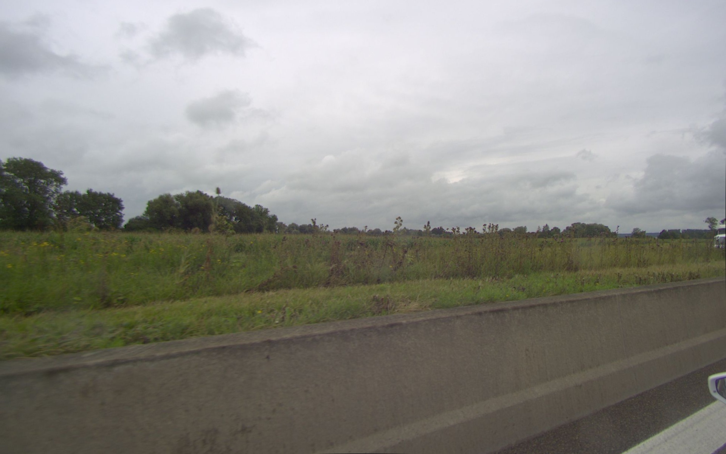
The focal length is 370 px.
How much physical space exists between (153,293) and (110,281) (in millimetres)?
478

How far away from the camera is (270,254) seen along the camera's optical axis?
4.42 metres

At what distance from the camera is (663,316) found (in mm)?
4177

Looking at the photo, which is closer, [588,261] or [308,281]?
[308,281]

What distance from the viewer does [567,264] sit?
6163mm

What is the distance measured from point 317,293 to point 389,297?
619 mm

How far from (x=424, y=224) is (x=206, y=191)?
2916mm

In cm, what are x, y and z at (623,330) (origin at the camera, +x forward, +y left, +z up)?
(369, -255, -96)

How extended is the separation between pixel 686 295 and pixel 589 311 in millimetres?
2057

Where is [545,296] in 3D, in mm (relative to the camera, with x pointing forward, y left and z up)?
(3292, -1587, -570)

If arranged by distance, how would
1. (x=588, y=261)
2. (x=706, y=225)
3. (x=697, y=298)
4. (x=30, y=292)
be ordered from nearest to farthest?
(x=30, y=292), (x=697, y=298), (x=588, y=261), (x=706, y=225)

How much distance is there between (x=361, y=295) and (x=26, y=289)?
2.60m

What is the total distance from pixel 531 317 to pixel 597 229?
4.86 metres

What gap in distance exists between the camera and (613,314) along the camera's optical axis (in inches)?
141

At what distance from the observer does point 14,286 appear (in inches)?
110

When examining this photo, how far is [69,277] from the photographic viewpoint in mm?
3197

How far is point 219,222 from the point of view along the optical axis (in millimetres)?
4544

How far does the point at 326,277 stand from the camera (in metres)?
3.88

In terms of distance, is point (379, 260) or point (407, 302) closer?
point (407, 302)

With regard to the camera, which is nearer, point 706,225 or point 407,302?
point 407,302

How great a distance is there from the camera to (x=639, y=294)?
155 inches

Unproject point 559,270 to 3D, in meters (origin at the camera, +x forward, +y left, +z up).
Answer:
(5.30, -2.76, -0.56)

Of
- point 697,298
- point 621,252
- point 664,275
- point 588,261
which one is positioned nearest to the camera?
point 697,298
